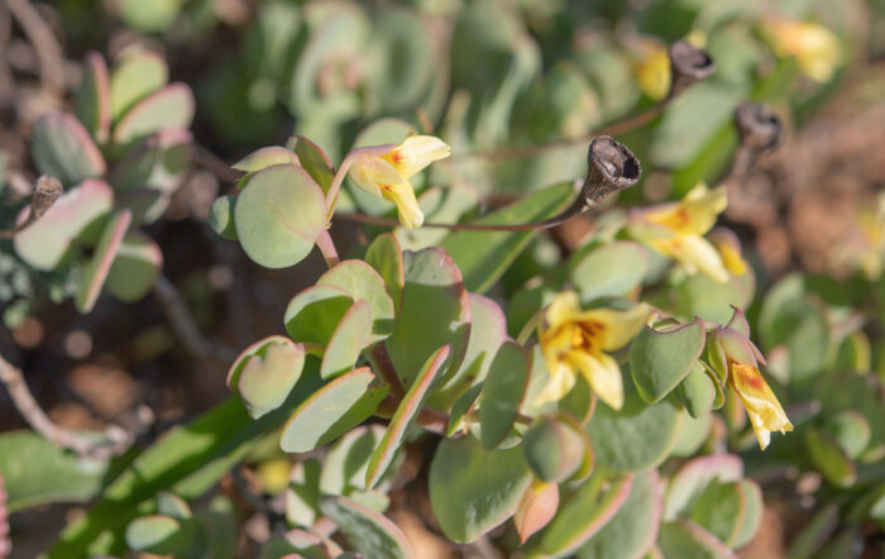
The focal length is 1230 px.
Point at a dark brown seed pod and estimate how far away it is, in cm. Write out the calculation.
Location: (688, 66)
Endpoints: (673, 96), (697, 47)
Span in the image = sqrt((697 - 673)**2 + (96 - 47)**2) = 55 px
Physical span ~ 1.3 cm
Distance from the camera = focal length * physical span / span in the image = 1230 * 1.3 / 55 = 29.1 cm
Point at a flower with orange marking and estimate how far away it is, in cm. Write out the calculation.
Location: (747, 377)
Endpoints: (725, 326), (770, 440)
Span in the image = sqrt((770 - 725)**2 + (440 - 326)**2) = 123 px
Physical span ~ 2.4 cm
Distance from the camera = focal length * physical span / span in the image = 1230 * 2.4 / 123 = 24.0 cm
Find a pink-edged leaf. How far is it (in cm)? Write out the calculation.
Location: (405, 416)
Endpoints: (366, 486), (444, 345)
Span in the image = sqrt((444 - 366)**2 + (486 - 345)**2) = 161 px
Physical span ~ 3.0 cm
Distance from the camera = focal length * physical span / span in the image = 1230 * 3.0 / 161 = 22.9 cm
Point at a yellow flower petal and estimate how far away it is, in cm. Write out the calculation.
Location: (757, 402)
Endpoints: (732, 361), (774, 430)
Span in the image = sqrt((774 - 732)**2 + (430 - 361)**2) = 81 px
Physical span ~ 1.6 cm
Distance from the camera = focal length * physical span / span in the image = 1230 * 1.6 / 81 = 24.3 cm
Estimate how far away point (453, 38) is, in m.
0.373
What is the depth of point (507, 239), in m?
0.275
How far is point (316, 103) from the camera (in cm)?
35.6
